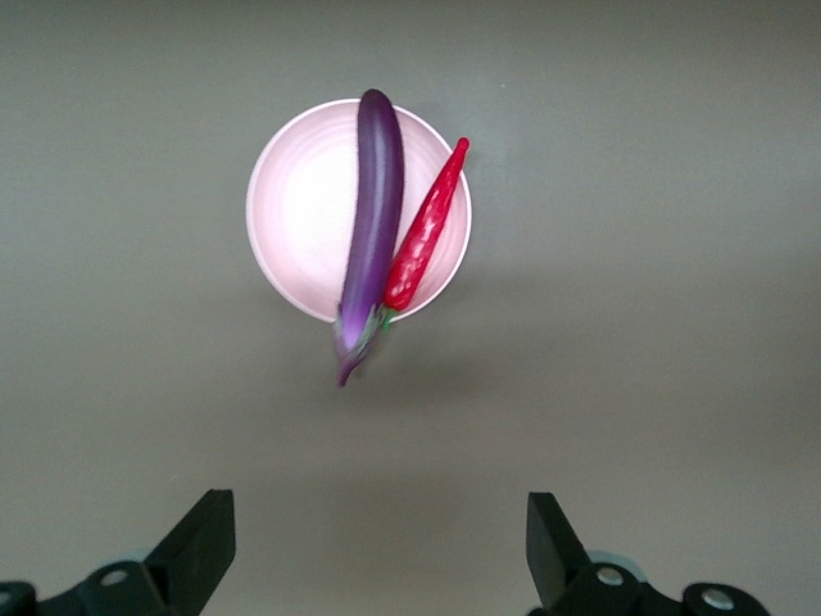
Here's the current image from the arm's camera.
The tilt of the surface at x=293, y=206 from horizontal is 8 degrees.
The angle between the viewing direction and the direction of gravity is 10 degrees.
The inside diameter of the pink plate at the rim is 7.3 inches.
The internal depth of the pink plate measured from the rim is 0.9 inches.
